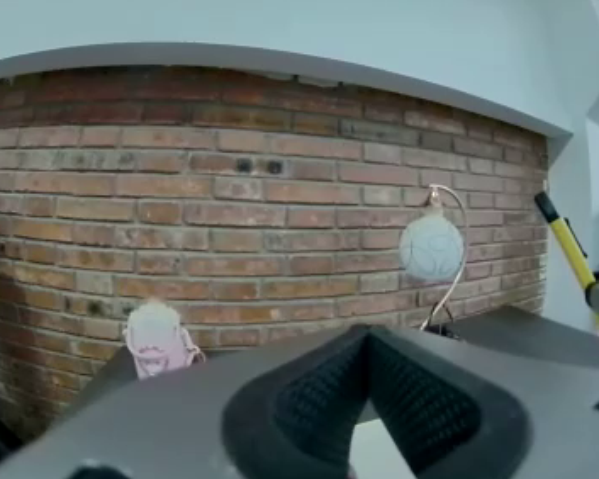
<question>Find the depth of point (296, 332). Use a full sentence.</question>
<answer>The scene depth at point (296, 332) is 65.2cm.</answer>
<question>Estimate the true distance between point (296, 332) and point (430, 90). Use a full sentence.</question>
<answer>The distance from point (296, 332) to point (430, 90) is 70.8cm.</answer>
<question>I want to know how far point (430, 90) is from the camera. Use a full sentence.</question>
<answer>Looking through the camera, point (430, 90) is about 52.0cm away.</answer>
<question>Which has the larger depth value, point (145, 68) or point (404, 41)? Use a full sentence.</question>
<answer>Of point (145, 68) and point (404, 41), the one sitting further away is point (145, 68).</answer>
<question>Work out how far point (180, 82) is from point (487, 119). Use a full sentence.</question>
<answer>The direct distance between point (180, 82) and point (487, 119) works out to 94.1cm.</answer>
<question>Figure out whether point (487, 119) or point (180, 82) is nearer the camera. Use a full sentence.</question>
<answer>Of point (180, 82) and point (487, 119), the one in front from the camera's view is point (180, 82).</answer>
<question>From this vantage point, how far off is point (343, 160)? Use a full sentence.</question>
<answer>Point (343, 160) appears at a camera distance of 61.8cm.</answer>
